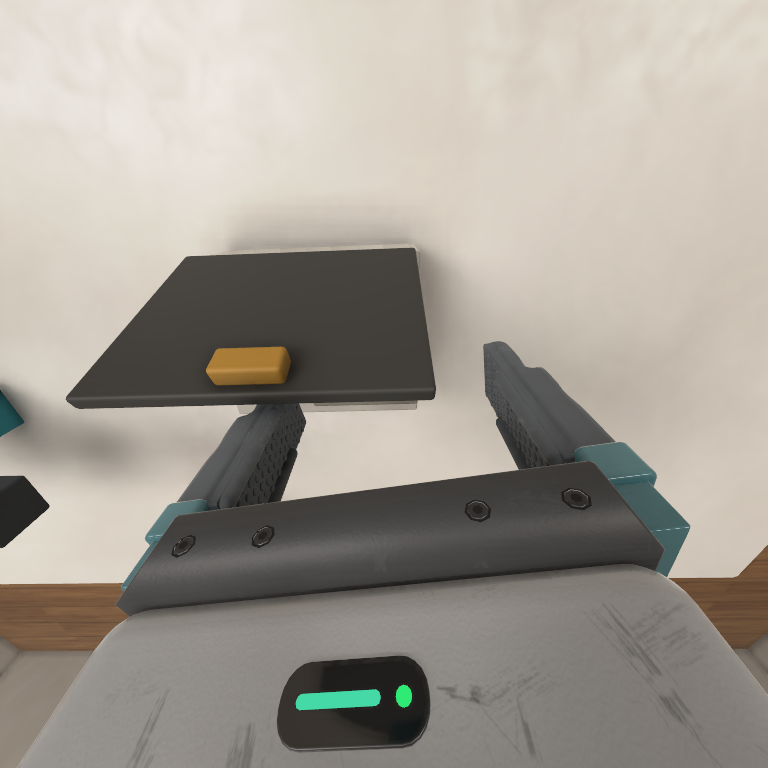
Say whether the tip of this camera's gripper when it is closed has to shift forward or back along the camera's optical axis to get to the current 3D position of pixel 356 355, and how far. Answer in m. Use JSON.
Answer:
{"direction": "back", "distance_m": 0.020}

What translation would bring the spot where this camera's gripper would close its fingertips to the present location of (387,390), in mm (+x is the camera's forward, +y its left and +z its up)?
(-33, 1, -2)

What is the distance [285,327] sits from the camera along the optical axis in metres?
0.148

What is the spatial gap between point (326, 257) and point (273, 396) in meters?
0.110

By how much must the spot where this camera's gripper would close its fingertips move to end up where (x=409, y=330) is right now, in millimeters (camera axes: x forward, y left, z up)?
(-11, -10, 26)

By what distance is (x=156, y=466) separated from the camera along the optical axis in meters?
0.388

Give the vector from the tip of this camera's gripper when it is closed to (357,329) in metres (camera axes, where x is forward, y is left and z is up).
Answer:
(-0.009, 0.015, 0.027)

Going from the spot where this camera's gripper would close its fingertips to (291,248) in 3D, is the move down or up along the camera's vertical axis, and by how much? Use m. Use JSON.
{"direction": "up", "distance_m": 0.114}

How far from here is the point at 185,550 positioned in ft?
0.206

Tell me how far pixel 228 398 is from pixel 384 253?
12.9 centimetres

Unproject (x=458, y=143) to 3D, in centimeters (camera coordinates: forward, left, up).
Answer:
(22.4, -5.5, 17.7)

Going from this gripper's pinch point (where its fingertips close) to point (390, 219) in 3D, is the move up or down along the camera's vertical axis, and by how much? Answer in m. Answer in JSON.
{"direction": "up", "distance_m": 0.135}

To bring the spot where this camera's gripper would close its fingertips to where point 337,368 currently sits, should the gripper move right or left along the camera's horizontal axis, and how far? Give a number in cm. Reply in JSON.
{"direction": "left", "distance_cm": 2.2}

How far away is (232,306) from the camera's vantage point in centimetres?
16.1

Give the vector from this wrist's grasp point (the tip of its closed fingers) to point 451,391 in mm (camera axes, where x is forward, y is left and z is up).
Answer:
(175, -71, -7)

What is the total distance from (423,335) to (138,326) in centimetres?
14.2

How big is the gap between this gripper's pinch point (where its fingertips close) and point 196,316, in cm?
10.5

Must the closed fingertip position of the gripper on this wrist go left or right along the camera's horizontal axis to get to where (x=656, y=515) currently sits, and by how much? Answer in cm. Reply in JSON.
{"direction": "right", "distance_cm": 5.2}

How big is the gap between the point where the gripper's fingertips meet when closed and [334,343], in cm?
3.5

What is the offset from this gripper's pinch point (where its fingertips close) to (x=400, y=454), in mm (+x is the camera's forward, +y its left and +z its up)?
(221, -18, -86)
